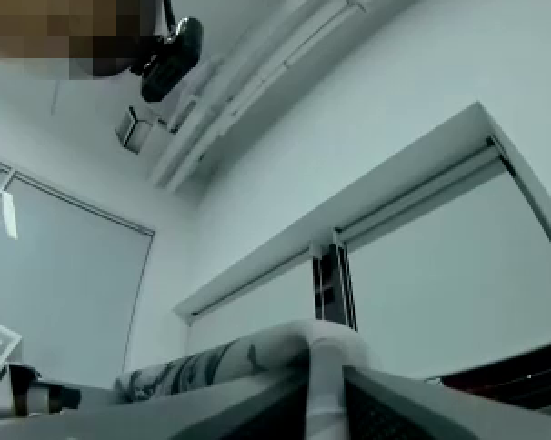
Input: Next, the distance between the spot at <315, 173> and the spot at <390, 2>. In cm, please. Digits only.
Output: 120.2
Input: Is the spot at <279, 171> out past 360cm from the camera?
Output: no
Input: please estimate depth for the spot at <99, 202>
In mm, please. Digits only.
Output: 2032
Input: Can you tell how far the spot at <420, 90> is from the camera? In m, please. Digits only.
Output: 0.851
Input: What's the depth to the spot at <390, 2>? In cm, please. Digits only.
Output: 129.7
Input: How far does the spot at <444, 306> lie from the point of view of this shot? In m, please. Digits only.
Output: 0.674
